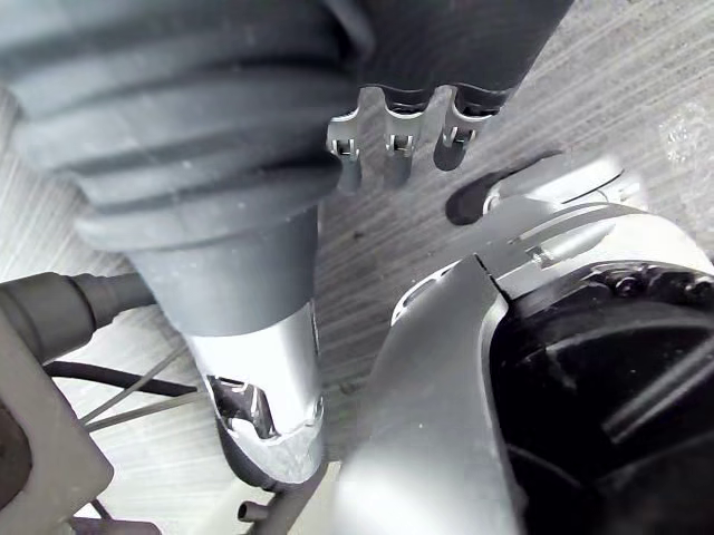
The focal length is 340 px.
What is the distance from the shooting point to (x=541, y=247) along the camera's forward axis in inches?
5.37

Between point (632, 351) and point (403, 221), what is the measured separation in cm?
58.8

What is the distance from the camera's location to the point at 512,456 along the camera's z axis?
96mm

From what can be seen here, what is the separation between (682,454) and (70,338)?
0.408m

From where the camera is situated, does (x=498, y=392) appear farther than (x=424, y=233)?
No

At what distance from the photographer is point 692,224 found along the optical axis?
48.5cm

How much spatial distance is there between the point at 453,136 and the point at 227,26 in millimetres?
114

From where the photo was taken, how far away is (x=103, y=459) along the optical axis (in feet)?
0.693

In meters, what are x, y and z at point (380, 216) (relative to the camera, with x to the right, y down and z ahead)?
(0.069, -0.130, 0.691)

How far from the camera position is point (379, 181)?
667 mm

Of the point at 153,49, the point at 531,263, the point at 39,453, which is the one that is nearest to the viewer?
the point at 153,49

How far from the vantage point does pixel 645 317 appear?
101 mm

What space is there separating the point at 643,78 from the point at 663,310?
21.74 inches

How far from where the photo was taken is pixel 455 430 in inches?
2.79

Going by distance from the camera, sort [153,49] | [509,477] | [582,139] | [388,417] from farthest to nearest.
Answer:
[582,139] → [388,417] → [509,477] → [153,49]

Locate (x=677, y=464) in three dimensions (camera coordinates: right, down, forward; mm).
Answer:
(87, 49, 87)

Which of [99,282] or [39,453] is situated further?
[99,282]

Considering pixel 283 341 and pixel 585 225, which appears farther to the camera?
pixel 585 225

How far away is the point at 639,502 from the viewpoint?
87mm

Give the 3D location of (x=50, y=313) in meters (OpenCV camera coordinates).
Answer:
(-0.261, 0.030, 0.296)

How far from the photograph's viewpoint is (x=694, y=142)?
0.455 meters

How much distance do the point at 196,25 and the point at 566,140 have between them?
2.055 feet
